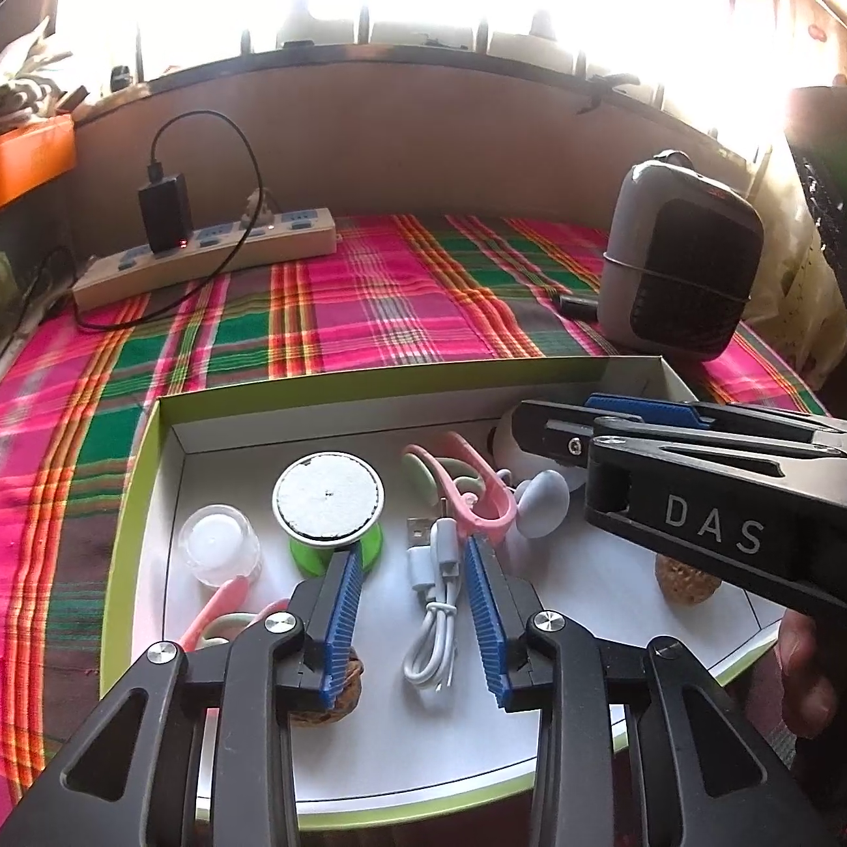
Distance of the power strip at <305, 233> from the lens in cm? Round it. Just the number. Answer: 29
For a two-finger grasp, how wide is the white round gadget at <327, 498> in cm? Round it. Just the number. Answer: 3
Which one is deeper in the image, the box at <218, 445> or the white round gadget at <327, 498>? Answer: box
